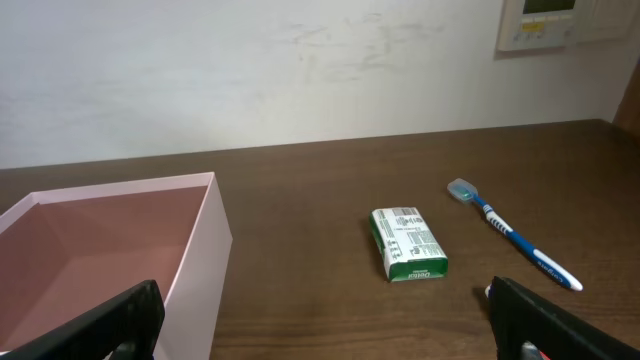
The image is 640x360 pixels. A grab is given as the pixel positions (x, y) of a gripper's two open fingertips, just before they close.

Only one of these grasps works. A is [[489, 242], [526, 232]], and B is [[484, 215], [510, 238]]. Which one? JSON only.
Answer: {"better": "A", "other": "too_narrow"}

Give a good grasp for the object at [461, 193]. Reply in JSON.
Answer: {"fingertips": [[485, 233], [513, 226]]}

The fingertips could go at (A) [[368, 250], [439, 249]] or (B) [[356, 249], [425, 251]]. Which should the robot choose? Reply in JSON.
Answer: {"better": "A", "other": "finger_hits_object"}

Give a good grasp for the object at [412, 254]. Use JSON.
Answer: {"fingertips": [[363, 252], [439, 239]]}

